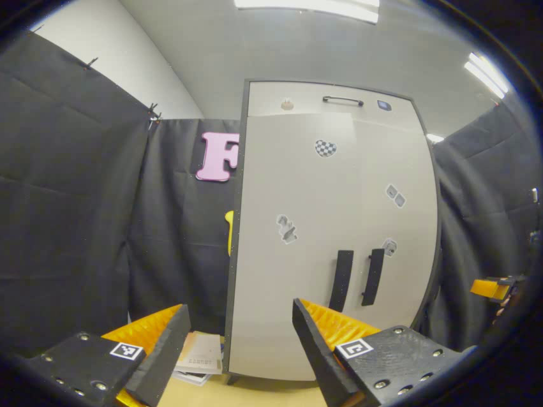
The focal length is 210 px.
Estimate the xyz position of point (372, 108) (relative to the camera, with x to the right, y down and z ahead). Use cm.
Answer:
(29.1, -28.6, 45.3)

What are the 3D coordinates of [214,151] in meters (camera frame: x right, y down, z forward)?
(-0.302, -0.321, 1.034)

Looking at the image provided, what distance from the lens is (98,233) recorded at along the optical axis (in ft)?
2.128

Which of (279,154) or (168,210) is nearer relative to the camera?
(279,154)

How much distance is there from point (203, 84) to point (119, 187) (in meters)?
1.996

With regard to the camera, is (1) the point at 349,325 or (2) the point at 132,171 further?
(2) the point at 132,171

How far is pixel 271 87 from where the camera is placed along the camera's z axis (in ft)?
1.586

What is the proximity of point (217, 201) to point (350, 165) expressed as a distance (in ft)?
2.321

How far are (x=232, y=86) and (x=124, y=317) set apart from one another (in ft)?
8.974

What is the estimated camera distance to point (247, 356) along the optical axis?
373 millimetres

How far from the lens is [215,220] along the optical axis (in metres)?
0.950

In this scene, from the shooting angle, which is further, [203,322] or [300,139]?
[203,322]

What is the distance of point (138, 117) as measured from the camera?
36.61 inches

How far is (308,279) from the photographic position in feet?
1.311

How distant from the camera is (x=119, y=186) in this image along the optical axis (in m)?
0.794

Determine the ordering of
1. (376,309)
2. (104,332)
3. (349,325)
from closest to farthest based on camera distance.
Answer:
(349,325) → (376,309) → (104,332)

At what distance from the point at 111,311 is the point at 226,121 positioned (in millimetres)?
1341

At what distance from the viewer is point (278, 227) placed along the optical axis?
42.2 cm

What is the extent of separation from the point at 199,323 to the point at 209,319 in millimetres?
59

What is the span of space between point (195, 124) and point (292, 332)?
1226 millimetres

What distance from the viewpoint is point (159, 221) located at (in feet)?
2.938

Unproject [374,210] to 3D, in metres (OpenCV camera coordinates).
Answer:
(0.230, 0.017, 0.413)

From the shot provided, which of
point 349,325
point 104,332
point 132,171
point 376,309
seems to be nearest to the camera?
point 349,325
